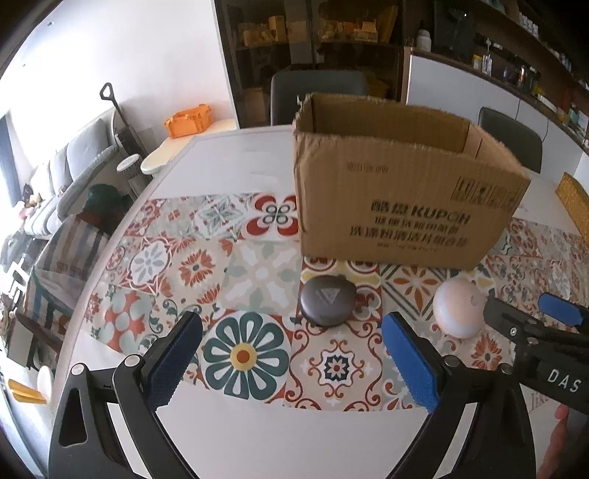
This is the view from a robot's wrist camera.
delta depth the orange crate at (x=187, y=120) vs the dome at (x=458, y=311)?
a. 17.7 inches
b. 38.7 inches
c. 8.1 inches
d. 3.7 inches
b
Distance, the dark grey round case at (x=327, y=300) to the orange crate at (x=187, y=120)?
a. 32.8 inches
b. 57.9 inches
b
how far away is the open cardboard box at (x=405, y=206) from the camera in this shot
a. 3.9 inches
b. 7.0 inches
b
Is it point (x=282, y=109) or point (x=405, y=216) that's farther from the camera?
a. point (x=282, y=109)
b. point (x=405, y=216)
a
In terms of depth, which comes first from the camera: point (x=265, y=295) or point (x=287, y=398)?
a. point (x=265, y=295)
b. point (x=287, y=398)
b
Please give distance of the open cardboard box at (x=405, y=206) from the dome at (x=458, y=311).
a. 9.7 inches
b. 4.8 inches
b
